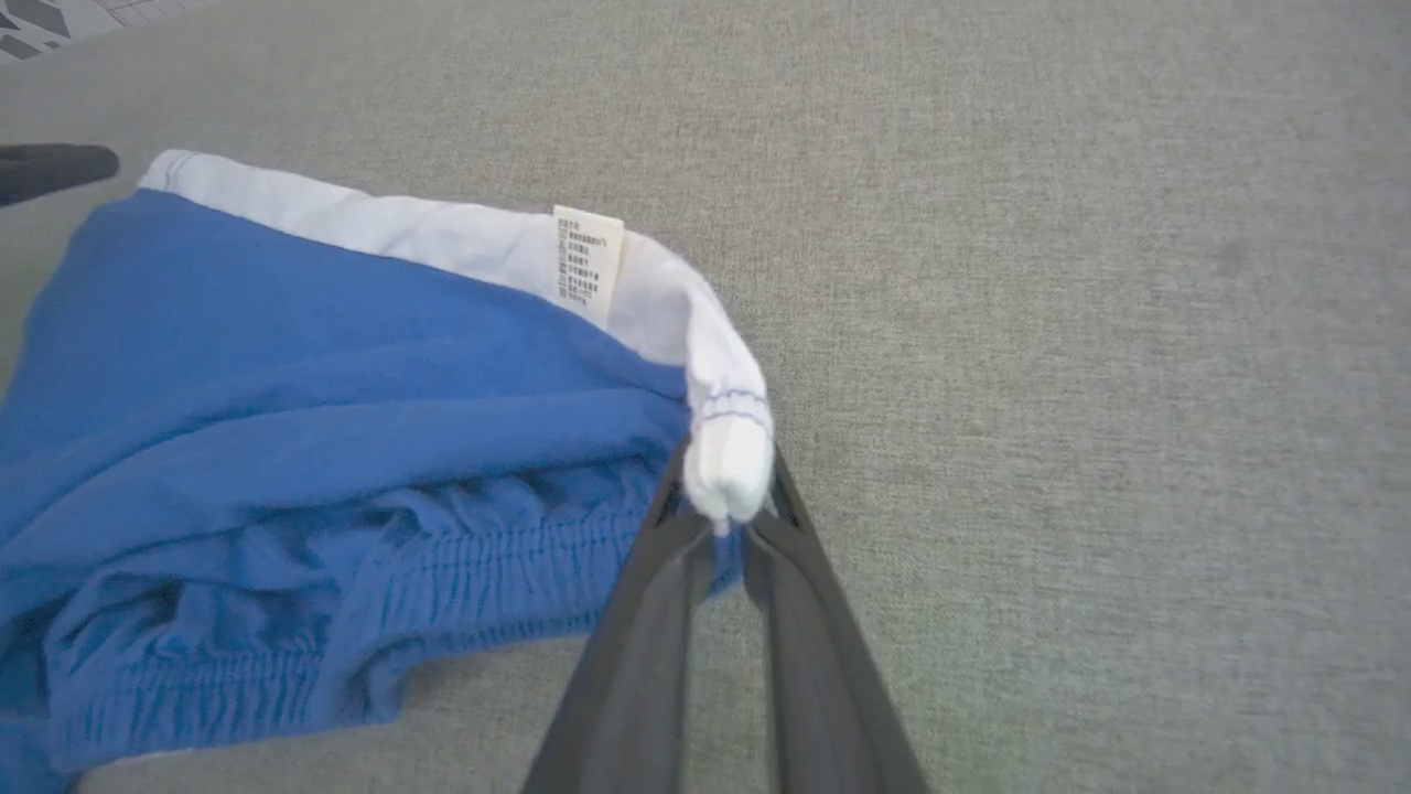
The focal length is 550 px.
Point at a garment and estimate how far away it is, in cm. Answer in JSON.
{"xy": [335, 442], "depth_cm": 13.0}
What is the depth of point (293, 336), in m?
0.168
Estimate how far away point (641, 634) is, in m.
0.064
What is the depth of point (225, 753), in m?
0.142
